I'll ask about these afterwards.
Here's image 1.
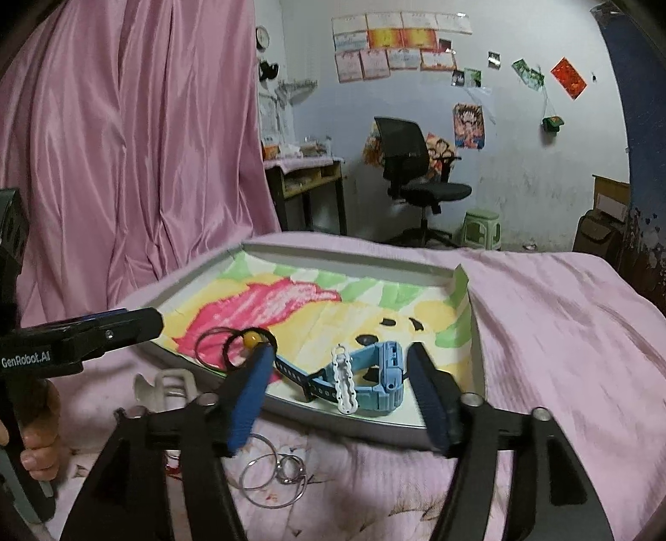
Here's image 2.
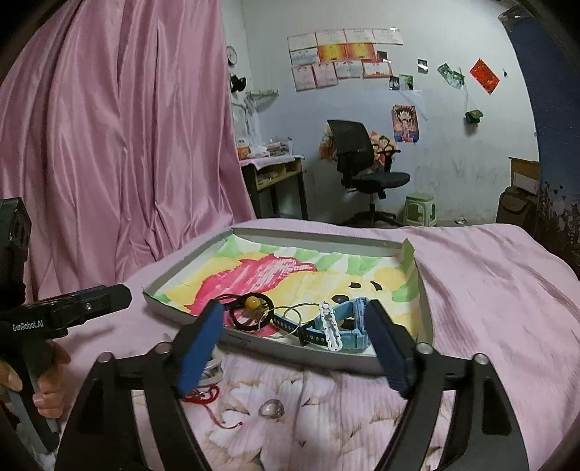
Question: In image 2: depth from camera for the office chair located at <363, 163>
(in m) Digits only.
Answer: 1.68

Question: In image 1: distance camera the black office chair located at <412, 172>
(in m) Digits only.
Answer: 1.64

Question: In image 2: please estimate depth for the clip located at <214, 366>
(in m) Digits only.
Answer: 0.17

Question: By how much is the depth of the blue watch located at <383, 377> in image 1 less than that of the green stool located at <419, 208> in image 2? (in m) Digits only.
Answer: 1.54

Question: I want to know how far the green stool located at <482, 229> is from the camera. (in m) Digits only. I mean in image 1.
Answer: 1.68

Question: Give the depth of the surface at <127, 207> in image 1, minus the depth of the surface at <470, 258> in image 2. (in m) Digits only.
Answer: 0.34

